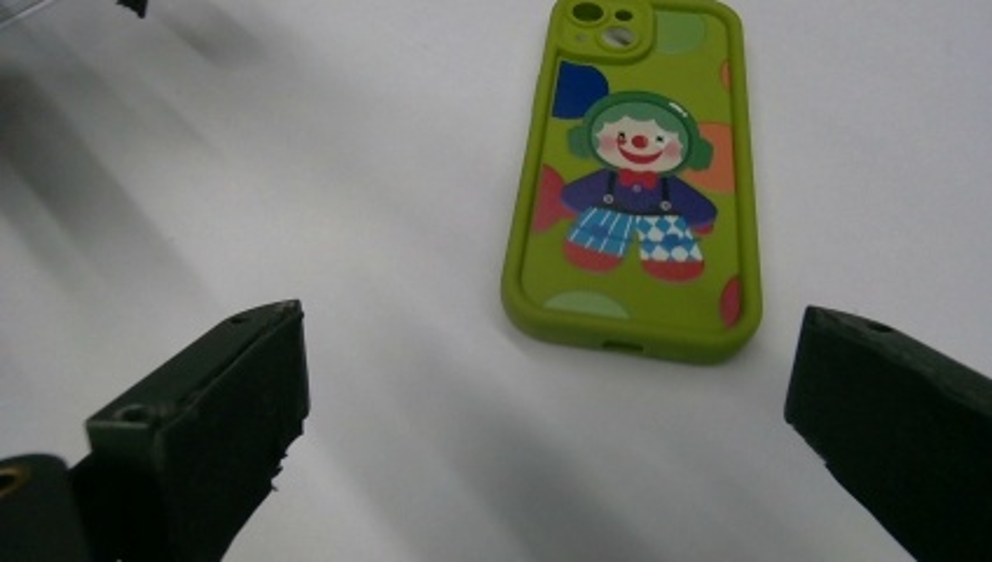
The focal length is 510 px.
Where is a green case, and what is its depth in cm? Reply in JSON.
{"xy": [632, 275], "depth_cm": 15.1}
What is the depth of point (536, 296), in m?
0.149
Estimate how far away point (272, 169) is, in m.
0.190
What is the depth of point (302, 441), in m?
0.145
